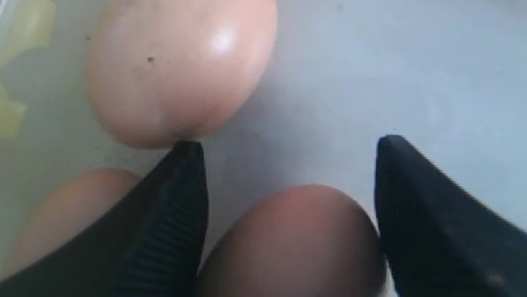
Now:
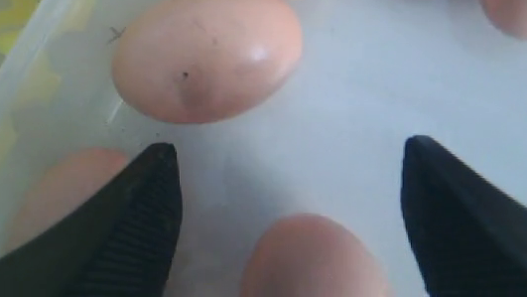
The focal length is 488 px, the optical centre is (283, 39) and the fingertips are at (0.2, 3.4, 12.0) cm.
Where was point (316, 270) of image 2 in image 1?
out of view
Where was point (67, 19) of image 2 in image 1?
[21, 35]
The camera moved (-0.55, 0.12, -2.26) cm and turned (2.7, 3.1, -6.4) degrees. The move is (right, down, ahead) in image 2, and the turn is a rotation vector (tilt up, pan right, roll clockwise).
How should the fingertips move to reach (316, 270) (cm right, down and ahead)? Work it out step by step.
In image 1: out of view, so can't triangulate
Depth: about 12.1 cm
Right of the camera = (x - centre x) * depth / focal length = (316 - 283) * 12.1 / 488 = 0.8 cm
Down from the camera = (y - centre y) * depth / focal length = (270 - 39) * 12.1 / 488 = 5.7 cm
From the fingertips = (right, down, depth) - fingertips = (0.8, 5.7, 12.1) - (0.2, 3.4, 12.0) = (0.6, 2.3, 0.1) cm
Would the fingertips close on that exact spot? no
